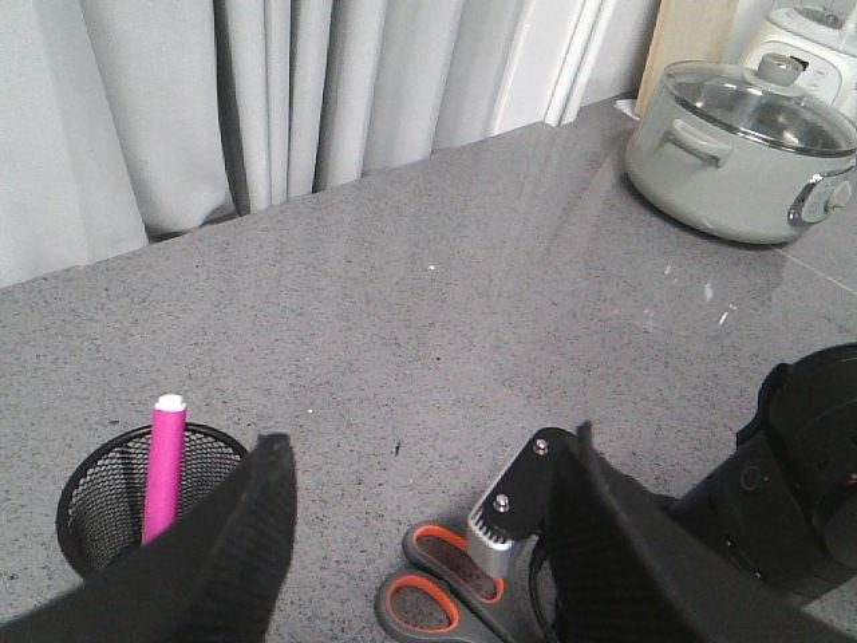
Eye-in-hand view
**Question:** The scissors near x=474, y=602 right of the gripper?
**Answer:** Yep.

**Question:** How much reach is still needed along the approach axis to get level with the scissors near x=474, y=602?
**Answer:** Around 0.214 m to go.

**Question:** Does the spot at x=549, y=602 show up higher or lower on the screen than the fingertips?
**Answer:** The spot at x=549, y=602 is lower in the picture.

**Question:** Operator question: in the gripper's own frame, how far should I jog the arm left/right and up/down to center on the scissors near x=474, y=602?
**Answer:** It's 0.031 m to the right and 0.243 m down.

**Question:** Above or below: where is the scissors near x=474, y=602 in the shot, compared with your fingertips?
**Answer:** In the shot, the scissors near x=474, y=602 is below the fingertips.

